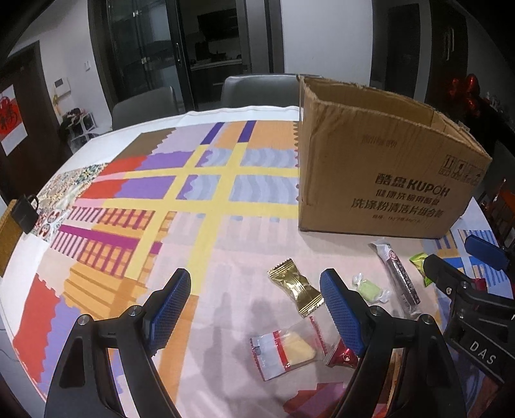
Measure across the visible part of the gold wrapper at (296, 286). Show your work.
Physical span ≈ 2.4 cm
Opposite edges: (287, 294), (306, 278)
Span in the image = √((306 - 287)² + (294 - 278)²) = 25 px
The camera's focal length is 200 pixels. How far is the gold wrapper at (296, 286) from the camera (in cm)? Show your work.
Distance from the camera = focal length × physical span / span in the image = 200 × 2.4 / 25 = 19.2 cm
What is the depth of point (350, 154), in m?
0.142
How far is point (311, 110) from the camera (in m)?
0.129
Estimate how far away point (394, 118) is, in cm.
10.8
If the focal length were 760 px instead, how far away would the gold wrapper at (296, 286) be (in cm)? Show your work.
Distance from the camera = focal length × physical span / span in the image = 760 × 2.4 / 25 = 73.0 cm
